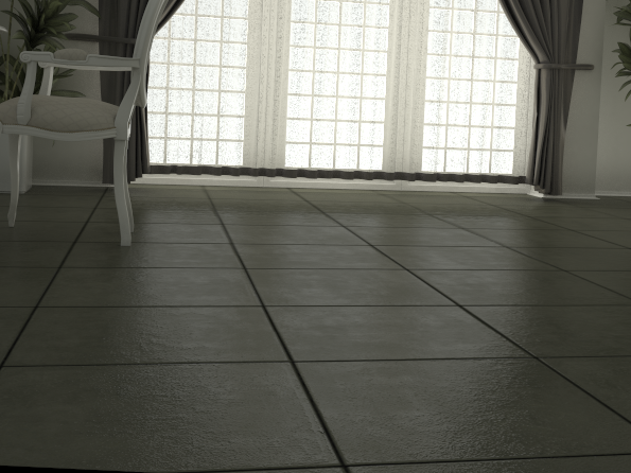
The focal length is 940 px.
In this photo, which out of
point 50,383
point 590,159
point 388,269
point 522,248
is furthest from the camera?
point 590,159

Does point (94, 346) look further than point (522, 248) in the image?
No

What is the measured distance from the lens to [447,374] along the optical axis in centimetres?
207

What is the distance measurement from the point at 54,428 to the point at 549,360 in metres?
1.14

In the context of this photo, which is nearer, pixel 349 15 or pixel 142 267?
pixel 142 267

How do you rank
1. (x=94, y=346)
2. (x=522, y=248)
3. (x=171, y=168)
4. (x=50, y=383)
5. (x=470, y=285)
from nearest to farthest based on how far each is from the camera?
(x=50, y=383) → (x=94, y=346) → (x=470, y=285) → (x=522, y=248) → (x=171, y=168)

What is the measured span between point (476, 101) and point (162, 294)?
13.5 ft

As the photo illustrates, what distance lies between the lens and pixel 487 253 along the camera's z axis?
3.86 metres

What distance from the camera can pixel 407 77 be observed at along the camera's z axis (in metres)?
6.38

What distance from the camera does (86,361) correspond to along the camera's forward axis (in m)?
2.10

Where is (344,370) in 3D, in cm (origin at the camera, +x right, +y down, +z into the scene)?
(6, 29, 208)

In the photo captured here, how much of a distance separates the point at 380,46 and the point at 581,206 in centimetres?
172

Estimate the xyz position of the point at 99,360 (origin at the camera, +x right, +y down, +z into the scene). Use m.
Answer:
(-0.47, 0.27, 2.11)

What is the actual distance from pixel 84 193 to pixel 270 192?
1.21 metres

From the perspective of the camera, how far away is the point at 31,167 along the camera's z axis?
5.75 m

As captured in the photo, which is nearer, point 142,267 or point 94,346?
point 94,346

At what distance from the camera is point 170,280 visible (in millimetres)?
3048

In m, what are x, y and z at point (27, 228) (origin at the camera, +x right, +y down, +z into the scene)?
(-1.23, -0.04, 4.10)

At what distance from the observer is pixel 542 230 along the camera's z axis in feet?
15.5

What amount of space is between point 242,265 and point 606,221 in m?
2.71

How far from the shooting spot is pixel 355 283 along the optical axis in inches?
122

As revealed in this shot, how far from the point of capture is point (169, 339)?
2301mm

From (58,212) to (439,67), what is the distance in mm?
2848
